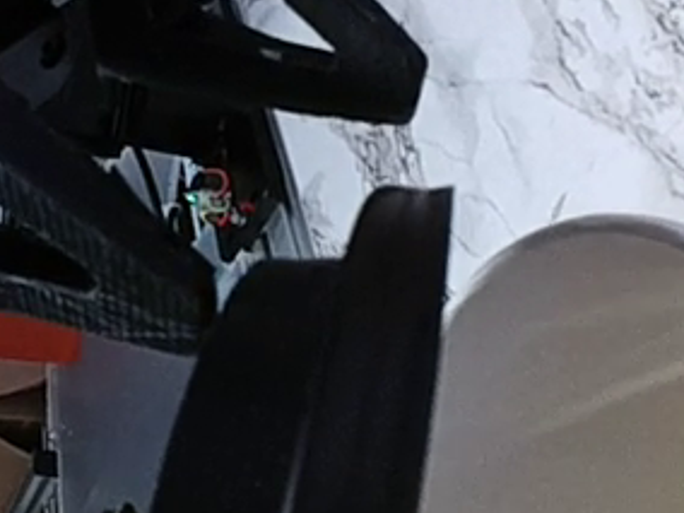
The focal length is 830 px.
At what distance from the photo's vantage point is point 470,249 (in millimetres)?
304

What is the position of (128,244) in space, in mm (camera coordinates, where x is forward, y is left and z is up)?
(92, 24, 1)

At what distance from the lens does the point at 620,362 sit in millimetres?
149

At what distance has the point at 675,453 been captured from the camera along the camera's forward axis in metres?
0.172

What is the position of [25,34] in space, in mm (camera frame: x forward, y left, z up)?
(148, 61, 42)

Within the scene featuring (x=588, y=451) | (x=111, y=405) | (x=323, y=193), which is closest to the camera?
(x=588, y=451)

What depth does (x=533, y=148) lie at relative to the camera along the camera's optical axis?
281 mm

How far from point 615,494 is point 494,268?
6.9 cm

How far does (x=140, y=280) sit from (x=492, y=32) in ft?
0.794

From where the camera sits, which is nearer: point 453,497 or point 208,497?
point 208,497

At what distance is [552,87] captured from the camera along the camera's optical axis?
0.899ft

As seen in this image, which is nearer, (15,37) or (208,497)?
(208,497)

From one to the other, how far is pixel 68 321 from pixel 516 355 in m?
0.074

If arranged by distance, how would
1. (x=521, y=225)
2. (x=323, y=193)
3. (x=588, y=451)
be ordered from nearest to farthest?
(x=588, y=451) < (x=521, y=225) < (x=323, y=193)

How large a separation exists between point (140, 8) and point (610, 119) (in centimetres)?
15.8

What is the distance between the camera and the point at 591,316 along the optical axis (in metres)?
0.135

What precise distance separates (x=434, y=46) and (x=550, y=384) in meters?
0.220

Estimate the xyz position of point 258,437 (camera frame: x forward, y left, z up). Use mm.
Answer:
(64, 6, -14)

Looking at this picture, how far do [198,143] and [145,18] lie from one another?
34.7 cm

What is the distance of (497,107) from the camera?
0.984ft

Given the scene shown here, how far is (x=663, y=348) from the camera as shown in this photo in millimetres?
151

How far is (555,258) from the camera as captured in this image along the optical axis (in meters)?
0.121

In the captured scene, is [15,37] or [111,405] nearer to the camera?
[15,37]
